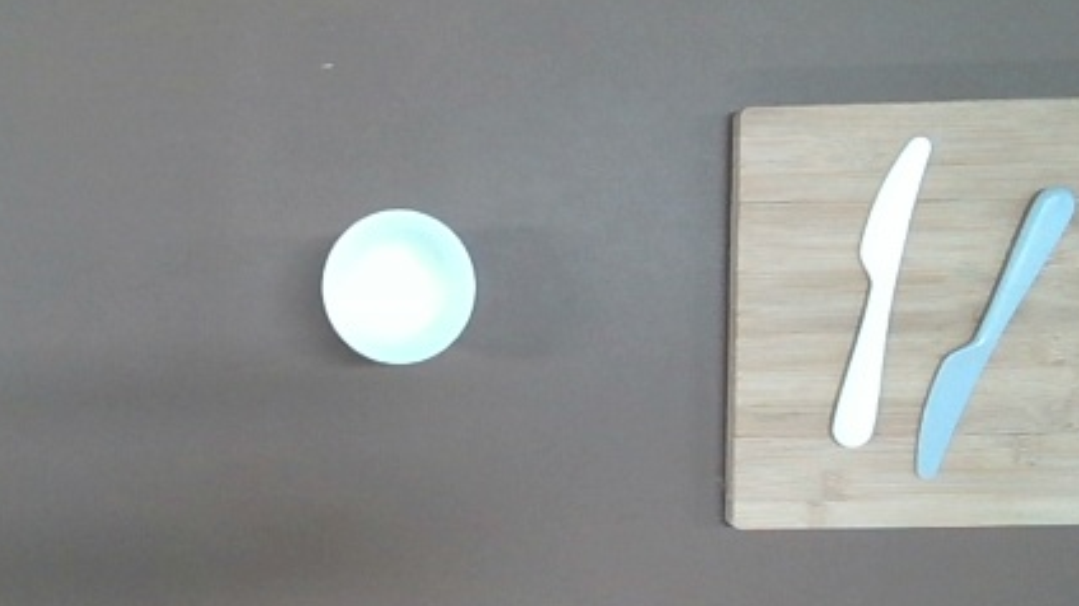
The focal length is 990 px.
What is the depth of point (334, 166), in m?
0.56
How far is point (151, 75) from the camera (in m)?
0.56
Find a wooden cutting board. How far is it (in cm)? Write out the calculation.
Pixel: (1067, 436)
Edge pixels: (978, 102), (984, 522)
Apparent size = sqrt((984 - 978)^2 + (522 - 102)^2) = 420 px
True size: about 23.5 cm
Depth = focal length * true size / apparent size = 990 * 23.5 / 420 = 55.4 cm
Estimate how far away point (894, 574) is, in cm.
58.4
